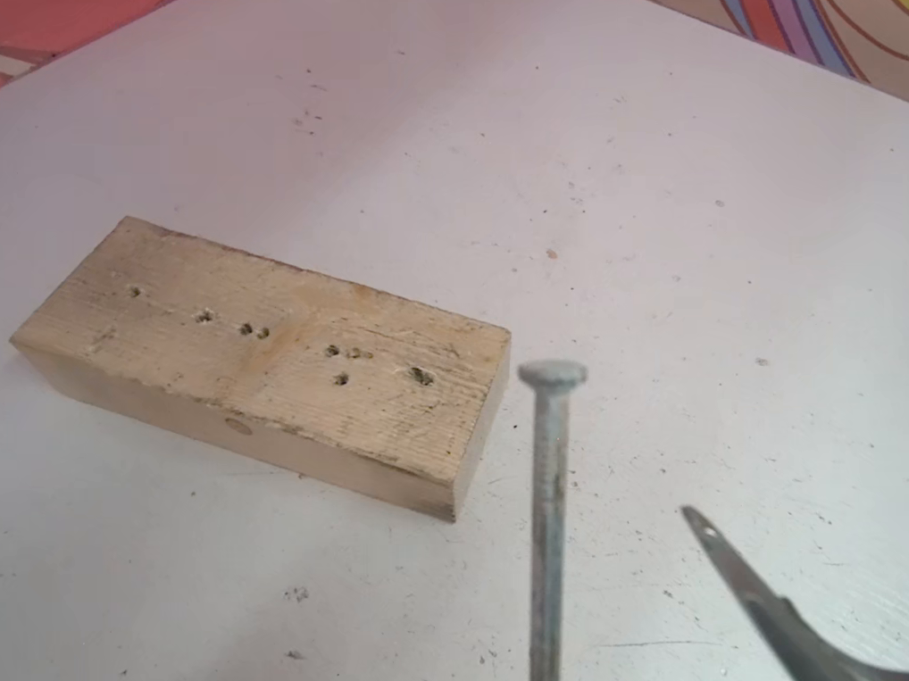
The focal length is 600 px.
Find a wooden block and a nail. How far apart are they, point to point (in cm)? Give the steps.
Wooden block: at (268, 362), depth: about 26.1 cm
Nail: at (549, 537), depth: about 7.5 cm
Offset across the image: about 12.3 cm
Depth offset = 26.1 - 7.5 = 18.6 cm
Distance = sqrt(offset across the image^2 + depth offset^2) = sqrt(12.3^2 + 18.6^2) = 22.3 cm
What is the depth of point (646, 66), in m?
0.48
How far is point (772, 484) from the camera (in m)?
0.29
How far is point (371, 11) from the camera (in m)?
0.49
